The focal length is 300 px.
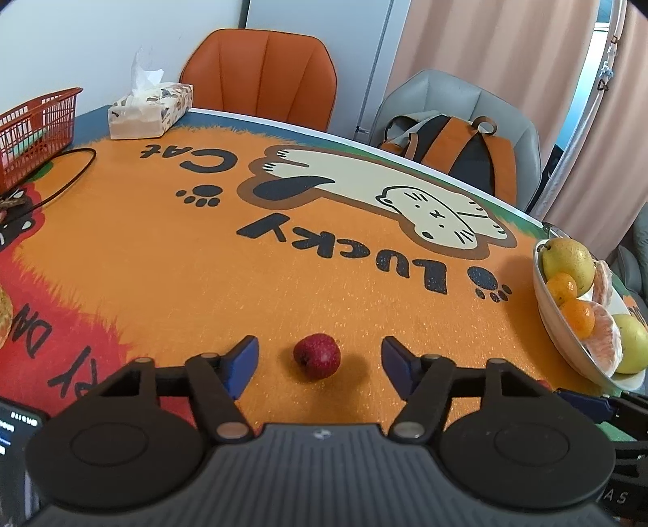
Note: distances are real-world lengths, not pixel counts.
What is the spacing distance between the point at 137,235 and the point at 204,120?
291 millimetres

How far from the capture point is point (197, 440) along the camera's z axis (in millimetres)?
54

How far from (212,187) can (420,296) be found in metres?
0.215

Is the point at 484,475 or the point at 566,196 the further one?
the point at 566,196

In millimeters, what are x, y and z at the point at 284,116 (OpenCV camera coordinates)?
(-115, -484, 857)

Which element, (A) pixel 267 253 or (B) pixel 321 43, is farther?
(B) pixel 321 43

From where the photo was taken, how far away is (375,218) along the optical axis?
11.38 inches

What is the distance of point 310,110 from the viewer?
0.830 meters

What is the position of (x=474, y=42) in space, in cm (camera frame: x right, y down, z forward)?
(70.4, -104.0, 94.8)

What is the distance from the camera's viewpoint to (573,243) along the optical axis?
0.769ft

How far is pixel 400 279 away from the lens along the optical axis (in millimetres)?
235

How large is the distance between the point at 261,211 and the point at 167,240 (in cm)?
8.7

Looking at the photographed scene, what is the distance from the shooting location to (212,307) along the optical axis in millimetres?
180

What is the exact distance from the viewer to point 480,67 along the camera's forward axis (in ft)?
3.344

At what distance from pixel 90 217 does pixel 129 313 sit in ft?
0.412

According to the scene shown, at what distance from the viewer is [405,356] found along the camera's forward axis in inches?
4.63

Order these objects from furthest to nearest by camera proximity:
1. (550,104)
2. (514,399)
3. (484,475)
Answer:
(550,104) → (514,399) → (484,475)

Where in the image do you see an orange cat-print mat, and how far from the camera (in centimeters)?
(170, 260), 19.9 centimeters
